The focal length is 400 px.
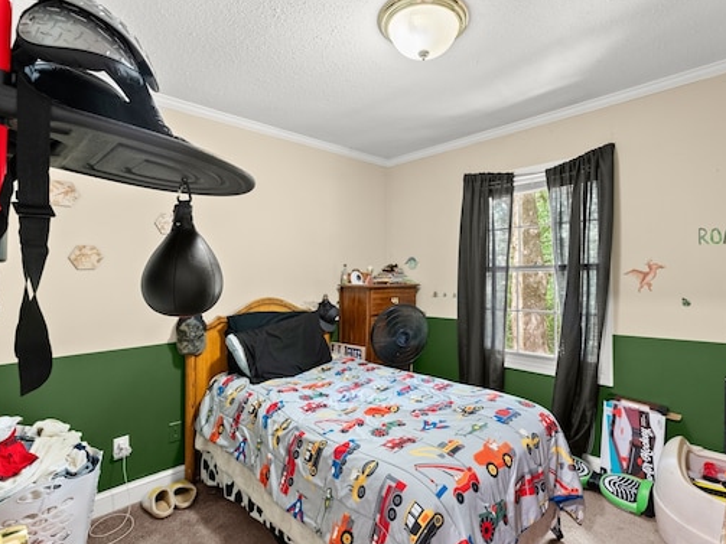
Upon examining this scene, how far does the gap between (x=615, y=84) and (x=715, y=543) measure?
8.42 feet

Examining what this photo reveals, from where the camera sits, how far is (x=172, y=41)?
2.14 m

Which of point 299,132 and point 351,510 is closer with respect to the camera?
point 351,510

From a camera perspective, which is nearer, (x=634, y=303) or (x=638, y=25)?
(x=638, y=25)

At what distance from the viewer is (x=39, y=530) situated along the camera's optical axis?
1.88 m

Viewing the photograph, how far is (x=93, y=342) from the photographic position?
256cm

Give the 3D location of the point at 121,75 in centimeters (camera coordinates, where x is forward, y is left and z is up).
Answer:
(65, 36, 30)

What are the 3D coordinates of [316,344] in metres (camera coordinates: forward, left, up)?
(3.10, 0.34, -0.56)

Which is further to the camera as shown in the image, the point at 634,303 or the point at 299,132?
the point at 299,132

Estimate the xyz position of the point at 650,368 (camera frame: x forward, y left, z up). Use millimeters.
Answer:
(2377, -1857, -624)

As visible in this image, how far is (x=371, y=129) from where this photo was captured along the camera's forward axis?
10.8 feet

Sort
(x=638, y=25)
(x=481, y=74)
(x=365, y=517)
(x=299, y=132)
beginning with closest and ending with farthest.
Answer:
(x=365, y=517)
(x=638, y=25)
(x=481, y=74)
(x=299, y=132)

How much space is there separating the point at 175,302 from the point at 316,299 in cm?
228

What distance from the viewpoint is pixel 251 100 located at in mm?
2811

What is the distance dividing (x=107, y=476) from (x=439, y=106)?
3239mm

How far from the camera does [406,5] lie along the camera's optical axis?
173 cm

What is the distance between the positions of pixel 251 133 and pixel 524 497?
3.05m

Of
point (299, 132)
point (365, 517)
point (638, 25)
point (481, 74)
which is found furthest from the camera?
point (299, 132)

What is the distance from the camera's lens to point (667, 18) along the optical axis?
5.76 ft

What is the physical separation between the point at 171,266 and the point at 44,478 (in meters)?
1.39

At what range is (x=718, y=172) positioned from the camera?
84.0 inches

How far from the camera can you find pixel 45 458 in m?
2.04

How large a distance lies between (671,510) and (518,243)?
1951 mm
